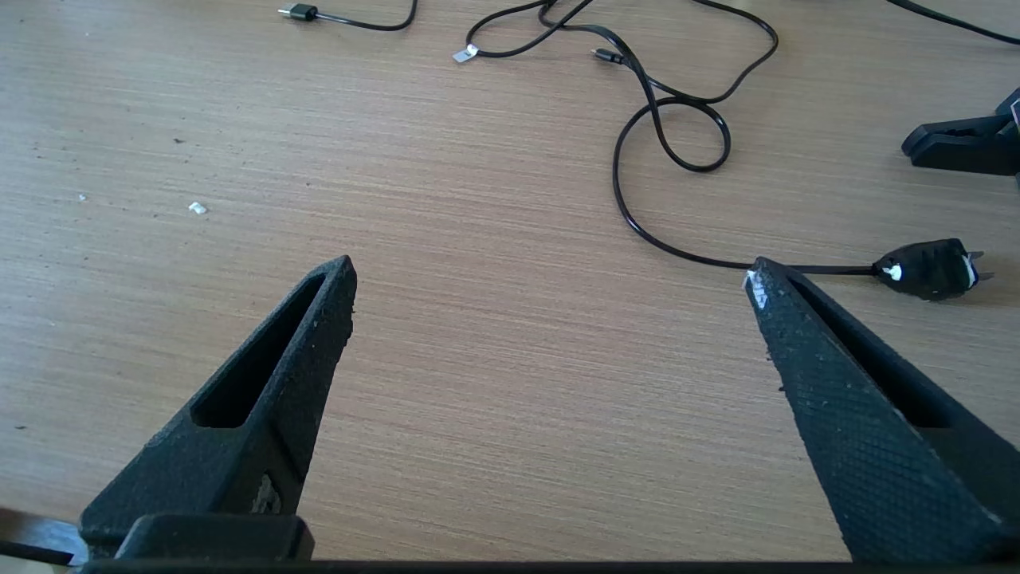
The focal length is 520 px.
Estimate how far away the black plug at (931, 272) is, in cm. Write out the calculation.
True size ≈ 3.0 cm
Opposite edges: (927, 241), (936, 300)
Size in the image = √((936 - 927)² + (300 - 241)²) = 60 px
Depth = focal length × true size / size in the image = 520 × 3.0 / 60 = 26.0 cm
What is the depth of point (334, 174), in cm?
32.3
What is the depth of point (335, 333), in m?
0.104
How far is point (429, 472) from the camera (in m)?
0.242
